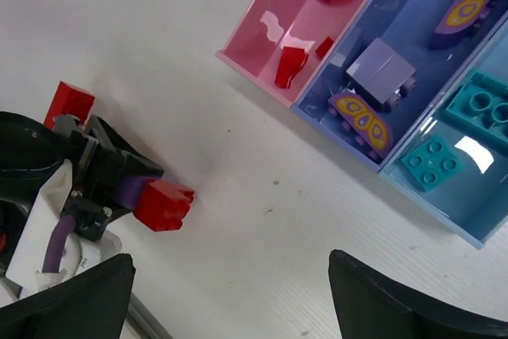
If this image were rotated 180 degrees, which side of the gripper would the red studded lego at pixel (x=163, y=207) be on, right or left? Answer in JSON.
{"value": "right"}
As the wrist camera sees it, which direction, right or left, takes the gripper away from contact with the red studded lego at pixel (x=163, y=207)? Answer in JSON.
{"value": "right"}
